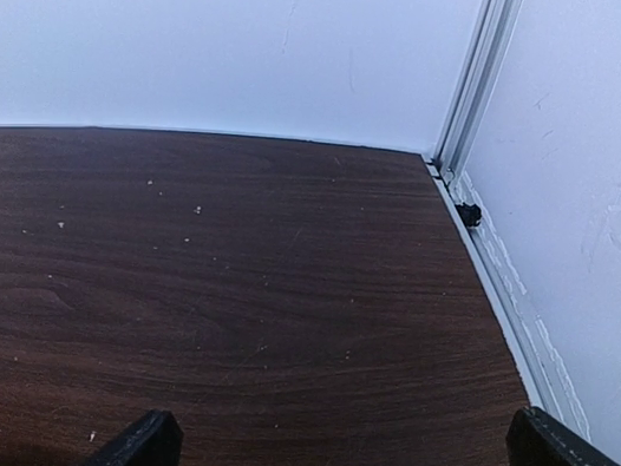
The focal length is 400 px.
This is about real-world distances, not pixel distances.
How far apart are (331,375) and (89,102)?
40.0 cm

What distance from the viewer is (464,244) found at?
1.054ft

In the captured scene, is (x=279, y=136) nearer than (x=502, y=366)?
No

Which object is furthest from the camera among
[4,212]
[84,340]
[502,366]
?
[4,212]

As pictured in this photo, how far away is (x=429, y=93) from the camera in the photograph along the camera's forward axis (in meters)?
0.420

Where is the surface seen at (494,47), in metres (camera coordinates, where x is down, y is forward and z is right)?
(-0.198, 0.363, 0.193)

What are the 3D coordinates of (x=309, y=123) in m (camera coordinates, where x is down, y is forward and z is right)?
(-0.123, 0.440, -0.001)

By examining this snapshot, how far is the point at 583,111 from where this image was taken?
0.253 m

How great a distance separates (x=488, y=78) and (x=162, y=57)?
0.351 meters

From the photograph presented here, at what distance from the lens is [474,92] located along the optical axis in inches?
15.82

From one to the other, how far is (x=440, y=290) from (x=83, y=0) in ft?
1.451

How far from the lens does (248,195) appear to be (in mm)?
332

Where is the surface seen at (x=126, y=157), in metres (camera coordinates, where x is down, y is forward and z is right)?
(-0.071, 0.351, -0.176)

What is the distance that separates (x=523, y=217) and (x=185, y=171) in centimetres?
31.2

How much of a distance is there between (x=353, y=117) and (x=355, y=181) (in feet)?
0.345

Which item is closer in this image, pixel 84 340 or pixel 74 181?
pixel 84 340

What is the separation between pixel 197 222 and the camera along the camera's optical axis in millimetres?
297

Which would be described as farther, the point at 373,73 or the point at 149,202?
the point at 373,73

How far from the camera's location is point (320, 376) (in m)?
0.214

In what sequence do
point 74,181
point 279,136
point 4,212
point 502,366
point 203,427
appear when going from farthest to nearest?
1. point 279,136
2. point 74,181
3. point 4,212
4. point 502,366
5. point 203,427

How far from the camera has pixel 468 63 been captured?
0.391 metres

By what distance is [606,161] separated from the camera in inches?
9.10

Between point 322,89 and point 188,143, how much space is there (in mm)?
154
